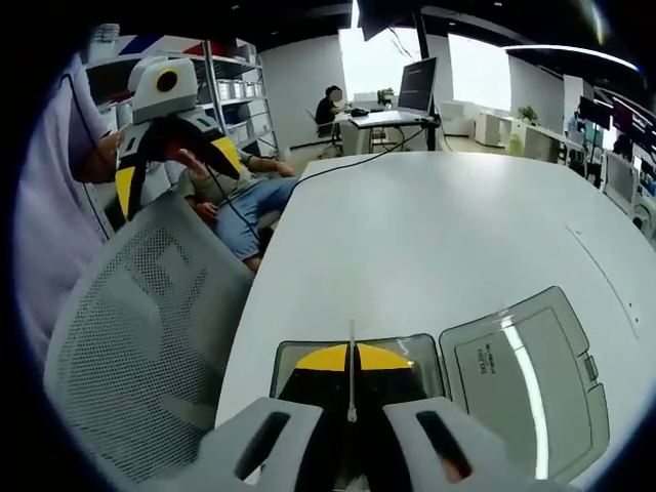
In this image, the depth of the point at (392, 105) is roughly two thousand two hundred eighty-seven millimetres.
The point at (337, 306) lies at roughly two hundred twenty-seven millimetres from the camera.
Seen from the camera, the point at (197, 382) lies at a depth of one hundred sixty-four millimetres.
Given the point at (520, 311) and the point at (378, 286), the farther one from the lens is the point at (378, 286).
The point at (288, 271) appears at a camera distance of two hundred eighty millimetres.
The range from the camera to the point at (262, 207) is one thousand twenty millimetres.
